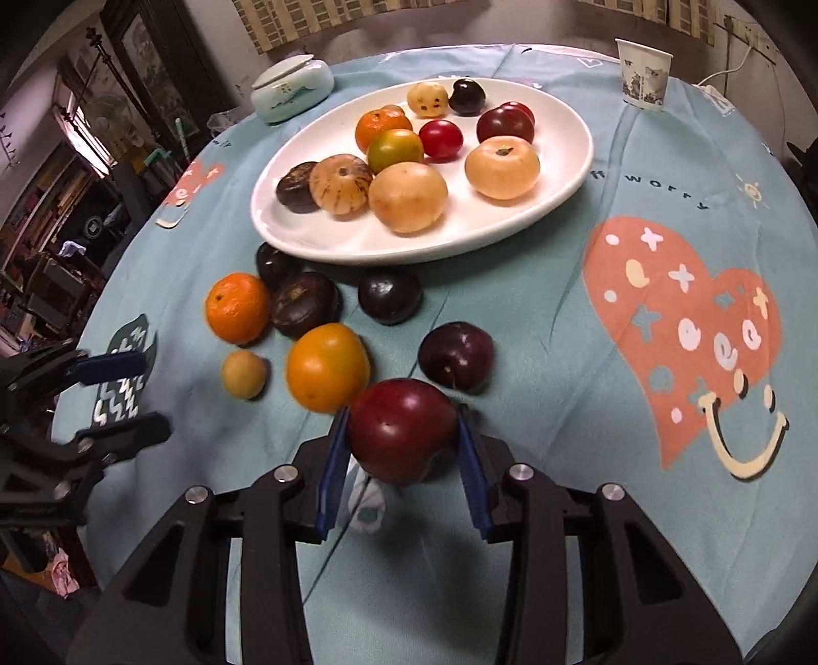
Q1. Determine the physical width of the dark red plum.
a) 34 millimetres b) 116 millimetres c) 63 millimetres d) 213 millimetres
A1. a

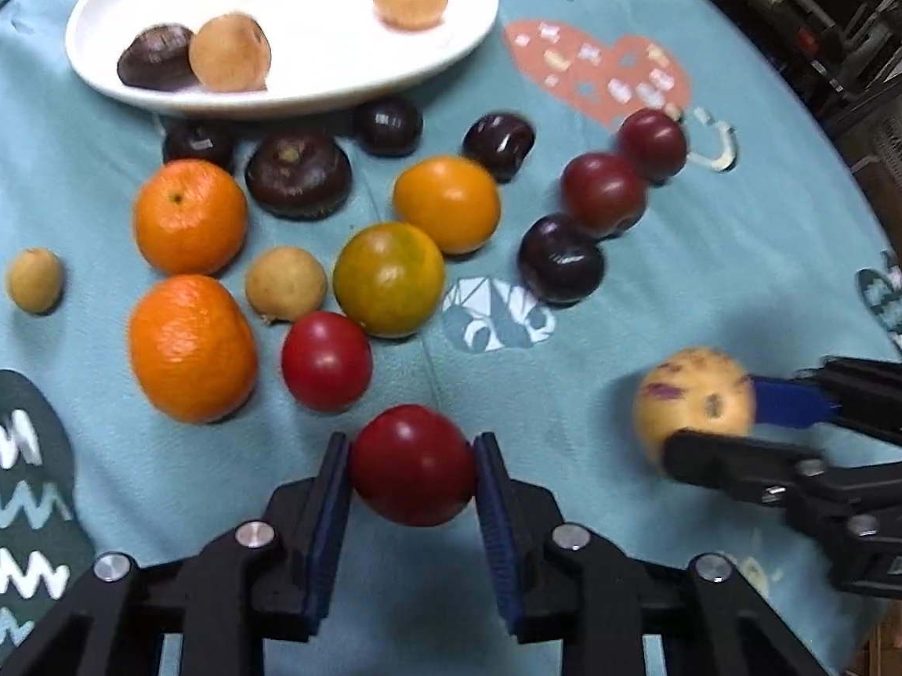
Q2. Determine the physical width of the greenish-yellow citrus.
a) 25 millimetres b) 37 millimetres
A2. b

